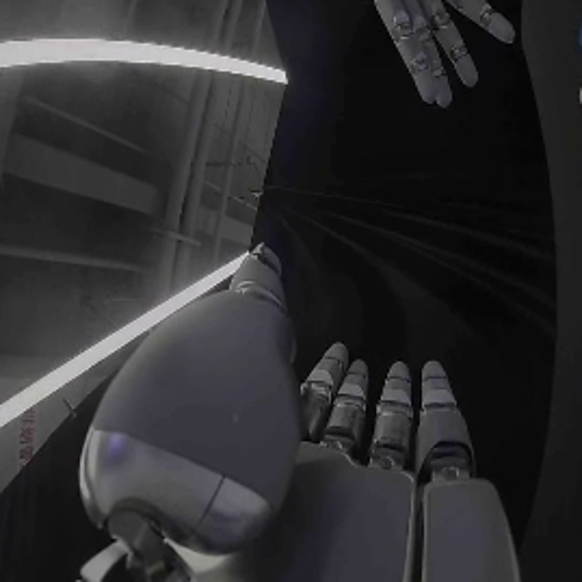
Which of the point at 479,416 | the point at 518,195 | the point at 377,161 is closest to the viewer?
the point at 479,416

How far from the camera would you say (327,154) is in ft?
4.37

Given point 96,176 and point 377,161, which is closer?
point 377,161

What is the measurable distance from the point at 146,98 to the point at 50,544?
237.4cm

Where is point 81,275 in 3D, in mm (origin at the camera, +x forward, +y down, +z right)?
(1960, -76, -1632)

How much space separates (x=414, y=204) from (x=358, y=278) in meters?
0.34

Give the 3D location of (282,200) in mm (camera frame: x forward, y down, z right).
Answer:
(1385, -345, -39)

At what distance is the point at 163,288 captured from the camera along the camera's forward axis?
7.405 feet

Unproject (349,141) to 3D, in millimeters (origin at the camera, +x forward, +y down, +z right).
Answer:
(1294, -546, 277)

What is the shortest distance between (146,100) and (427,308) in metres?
2.31

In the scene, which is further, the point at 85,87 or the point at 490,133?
the point at 85,87

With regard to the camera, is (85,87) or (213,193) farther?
(213,193)

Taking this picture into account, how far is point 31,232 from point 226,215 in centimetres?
158.4

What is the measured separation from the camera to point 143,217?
7.404 ft

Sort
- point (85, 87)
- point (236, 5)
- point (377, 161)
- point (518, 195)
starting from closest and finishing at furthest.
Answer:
point (518, 195) < point (377, 161) < point (85, 87) < point (236, 5)

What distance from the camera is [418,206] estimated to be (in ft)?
3.55

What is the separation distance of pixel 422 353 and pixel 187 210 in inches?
79.09

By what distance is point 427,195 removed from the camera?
42.06 inches

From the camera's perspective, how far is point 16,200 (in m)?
1.37

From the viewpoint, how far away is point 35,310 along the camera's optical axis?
169.3 centimetres

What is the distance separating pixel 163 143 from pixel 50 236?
1.10m

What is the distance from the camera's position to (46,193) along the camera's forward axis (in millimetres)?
1534

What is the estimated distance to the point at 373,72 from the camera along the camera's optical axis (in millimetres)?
1274
